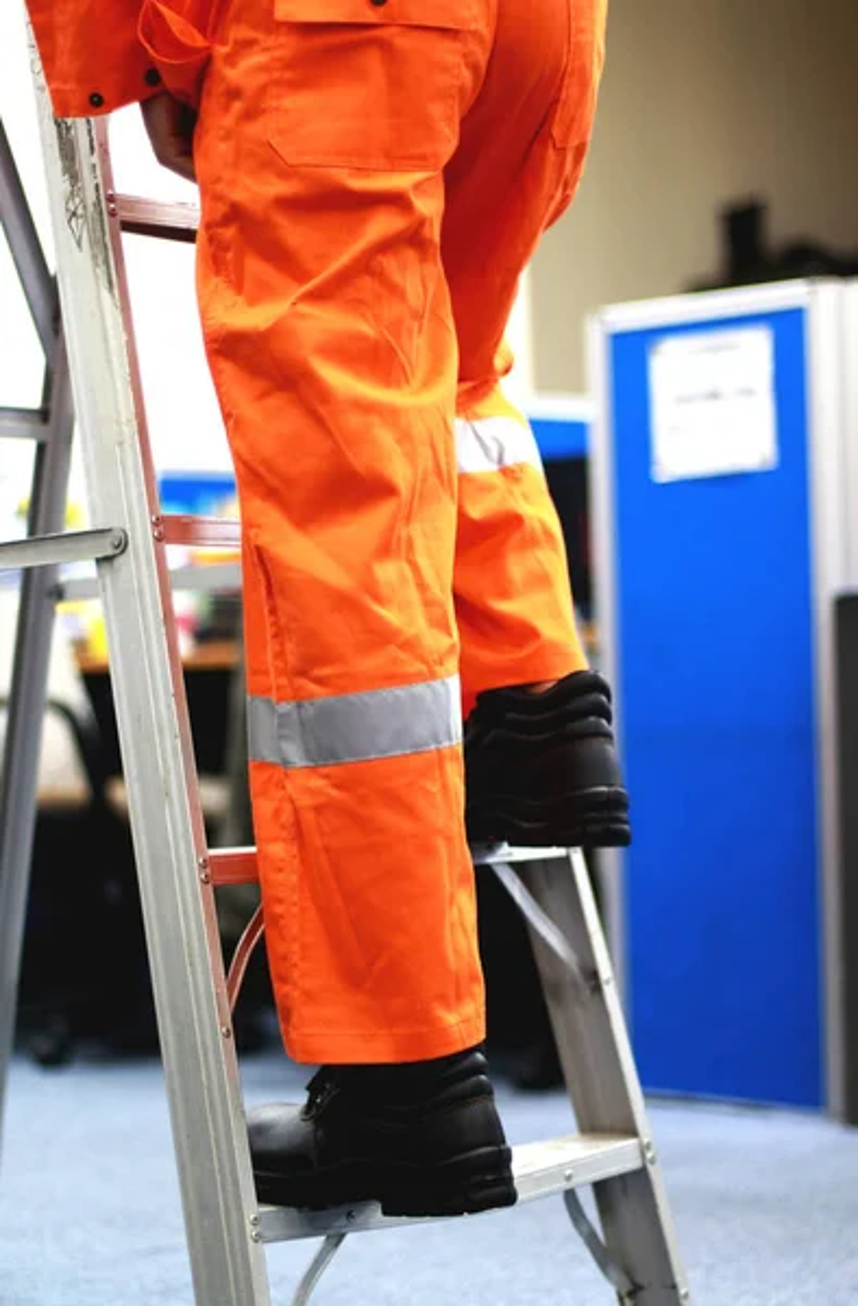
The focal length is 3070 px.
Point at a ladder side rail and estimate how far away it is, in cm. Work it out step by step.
Position in the image: (604, 1082)
Opposite edges: (552, 865), (660, 1304)
Apparent size = sqrt((660 - 552)^2 + (1304 - 865)^2) = 452 px
Physical size: about 44.2 cm
Distance from the camera = focal length * physical size / apparent size = 3070 * 44.2 / 452 = 300.2 cm
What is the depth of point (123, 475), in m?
2.636
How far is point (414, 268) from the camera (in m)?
2.518
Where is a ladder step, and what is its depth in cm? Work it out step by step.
Position in the image: (530, 1183)
Opposite edges: (264, 1235), (639, 1148)
Apparent size = sqrt((639 - 264)^2 + (1235 - 1148)^2) = 385 px
Physical size: about 35.2 cm
Distance from the camera = focal length * physical size / apparent size = 3070 * 35.2 / 385 = 280.7 cm
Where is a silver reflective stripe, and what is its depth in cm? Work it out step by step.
Position in the image: (356, 725)
Opposite edges: (251, 738), (460, 712)
Apparent size = sqrt((460 - 251)^2 + (738 - 712)^2) = 211 px
Physical size: about 16.9 cm
Distance from the camera = focal length * physical size / apparent size = 3070 * 16.9 / 211 = 245.9 cm
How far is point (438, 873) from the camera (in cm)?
246.5
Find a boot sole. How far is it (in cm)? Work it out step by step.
Position in the image: (401, 1187)
Opposite edges: (258, 1191), (512, 1183)
Apparent size = sqrt((512 - 258)^2 + (1191 - 1183)^2) = 254 px
Physical size: about 20.9 cm
Distance from the camera = focal length * physical size / apparent size = 3070 * 20.9 / 254 = 252.6 cm
